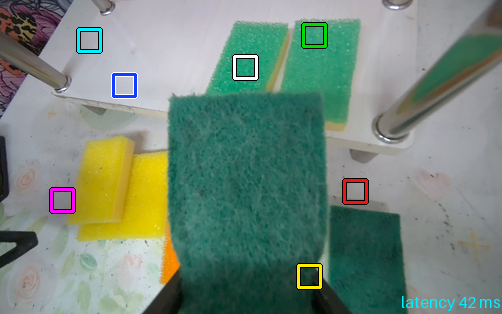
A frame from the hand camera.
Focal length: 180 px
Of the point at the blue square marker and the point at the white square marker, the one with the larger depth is the point at the blue square marker.
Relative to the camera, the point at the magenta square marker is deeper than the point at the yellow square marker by 23 cm.
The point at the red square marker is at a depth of 22 cm.
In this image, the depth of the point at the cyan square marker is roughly 31 cm.
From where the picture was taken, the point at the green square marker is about 19 cm away.
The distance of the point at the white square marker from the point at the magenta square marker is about 37 cm.
